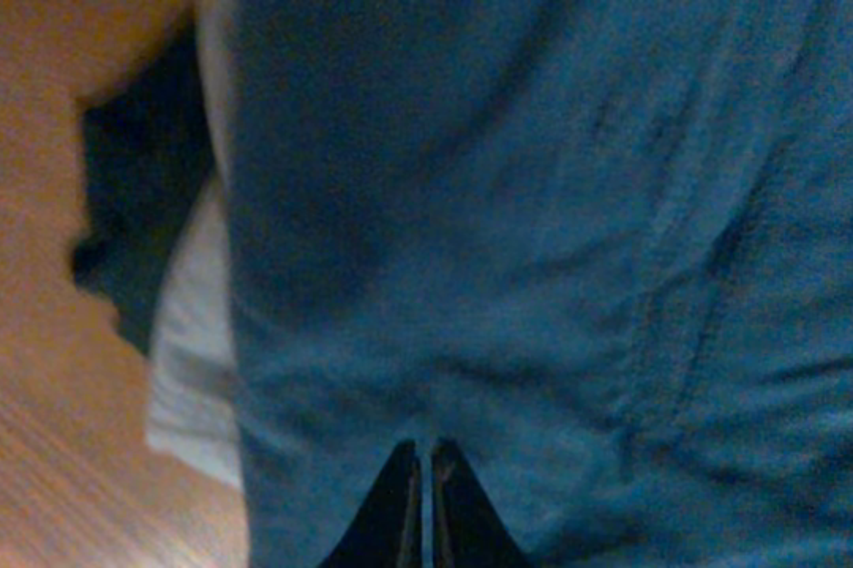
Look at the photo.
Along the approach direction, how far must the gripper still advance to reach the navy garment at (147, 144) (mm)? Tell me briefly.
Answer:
Around 140 millimeters forward.
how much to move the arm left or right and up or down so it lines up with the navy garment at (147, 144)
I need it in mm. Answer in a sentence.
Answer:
It needs 115 millimeters to the left and 33 millimeters up.
